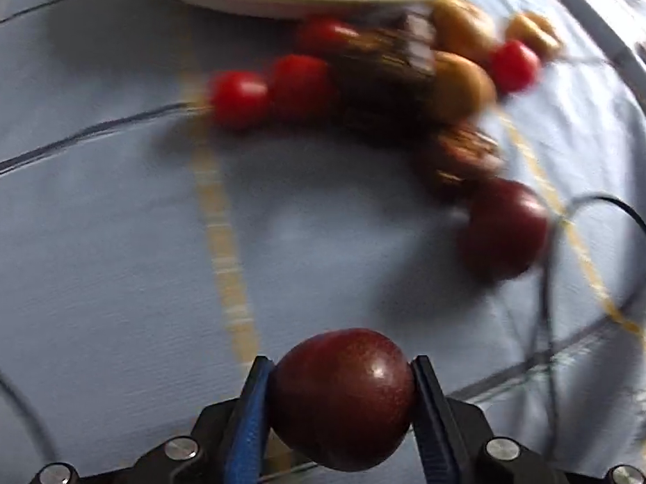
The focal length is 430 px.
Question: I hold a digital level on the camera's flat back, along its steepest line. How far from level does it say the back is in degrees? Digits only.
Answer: 27

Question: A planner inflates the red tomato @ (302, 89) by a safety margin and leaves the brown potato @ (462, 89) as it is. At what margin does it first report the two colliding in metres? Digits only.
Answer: 0.040

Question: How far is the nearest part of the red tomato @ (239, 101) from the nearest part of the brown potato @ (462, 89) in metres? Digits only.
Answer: 0.067

